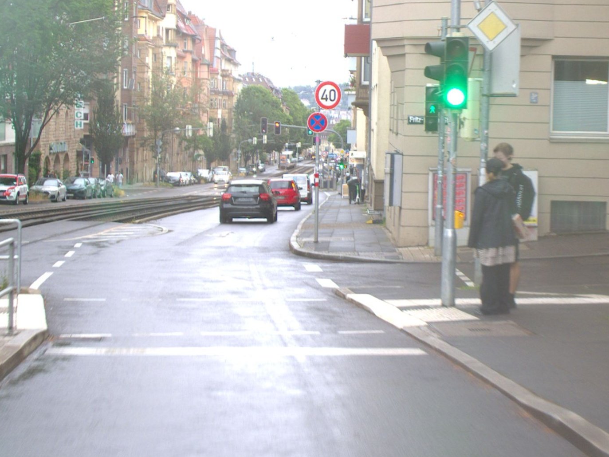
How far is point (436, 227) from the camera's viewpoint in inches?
1151

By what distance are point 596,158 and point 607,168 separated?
10.8 inches

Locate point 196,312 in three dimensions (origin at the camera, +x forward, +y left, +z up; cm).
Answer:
(1693, 121, -92)

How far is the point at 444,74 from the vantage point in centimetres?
2900

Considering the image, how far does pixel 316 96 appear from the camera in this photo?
30859 mm

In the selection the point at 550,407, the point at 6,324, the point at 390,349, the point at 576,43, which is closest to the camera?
the point at 550,407

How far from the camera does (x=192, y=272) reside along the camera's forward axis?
23.1m

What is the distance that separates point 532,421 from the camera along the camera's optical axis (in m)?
9.58

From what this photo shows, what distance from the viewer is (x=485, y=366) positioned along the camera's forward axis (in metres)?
12.3

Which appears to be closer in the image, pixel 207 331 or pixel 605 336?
pixel 605 336

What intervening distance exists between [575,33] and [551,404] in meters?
19.8

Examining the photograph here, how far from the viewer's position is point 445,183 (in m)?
28.8

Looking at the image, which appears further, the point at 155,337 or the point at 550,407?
the point at 155,337

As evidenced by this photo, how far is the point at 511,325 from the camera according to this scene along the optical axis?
598 inches

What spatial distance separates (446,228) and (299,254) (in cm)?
289

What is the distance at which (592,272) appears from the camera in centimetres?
2387

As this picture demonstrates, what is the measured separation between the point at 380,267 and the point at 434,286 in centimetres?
432

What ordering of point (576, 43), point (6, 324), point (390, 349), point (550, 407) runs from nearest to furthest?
point (550, 407) < point (390, 349) < point (6, 324) < point (576, 43)

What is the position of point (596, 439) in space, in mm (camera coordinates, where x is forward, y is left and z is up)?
(8490, -1629, -1171)

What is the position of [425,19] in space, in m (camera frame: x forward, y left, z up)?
(28.79, -2.29, 3.94)

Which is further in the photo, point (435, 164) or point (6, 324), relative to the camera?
point (435, 164)

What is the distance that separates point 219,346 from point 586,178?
1666 centimetres

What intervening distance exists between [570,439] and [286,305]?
9333 millimetres
